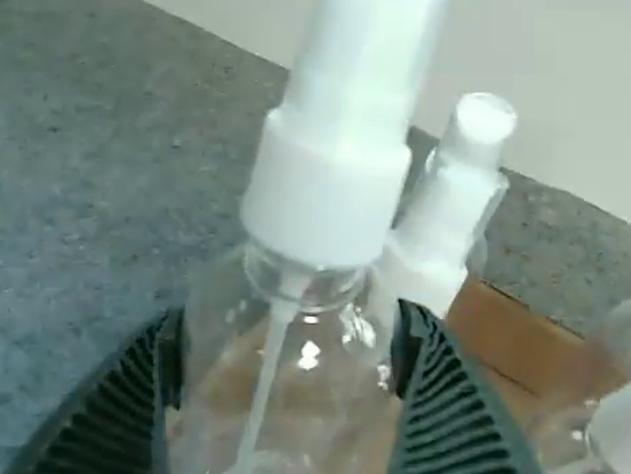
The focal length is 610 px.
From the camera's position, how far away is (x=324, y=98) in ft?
0.29

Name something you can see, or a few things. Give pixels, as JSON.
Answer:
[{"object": "clear bottle", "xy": [310, 409]}]

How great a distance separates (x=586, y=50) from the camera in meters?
0.33

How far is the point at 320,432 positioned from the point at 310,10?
0.34 metres

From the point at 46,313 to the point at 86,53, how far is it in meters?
0.21

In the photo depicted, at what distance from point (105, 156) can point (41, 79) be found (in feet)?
0.28

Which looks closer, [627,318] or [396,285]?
[396,285]

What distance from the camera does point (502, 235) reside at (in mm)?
341

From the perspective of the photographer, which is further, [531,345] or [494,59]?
[494,59]

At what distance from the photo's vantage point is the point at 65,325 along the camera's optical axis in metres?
0.26

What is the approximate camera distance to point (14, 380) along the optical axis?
0.797ft

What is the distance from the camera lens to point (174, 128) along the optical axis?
0.37m

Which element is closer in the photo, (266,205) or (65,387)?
(266,205)

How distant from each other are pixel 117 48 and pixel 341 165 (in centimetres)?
37.6

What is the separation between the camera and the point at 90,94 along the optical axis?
14.86 inches

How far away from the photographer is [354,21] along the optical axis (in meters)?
0.08

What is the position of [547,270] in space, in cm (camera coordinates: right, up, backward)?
(12.3, -1.8, -32.7)

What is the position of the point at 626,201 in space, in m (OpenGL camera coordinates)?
(0.181, 0.021, -0.359)
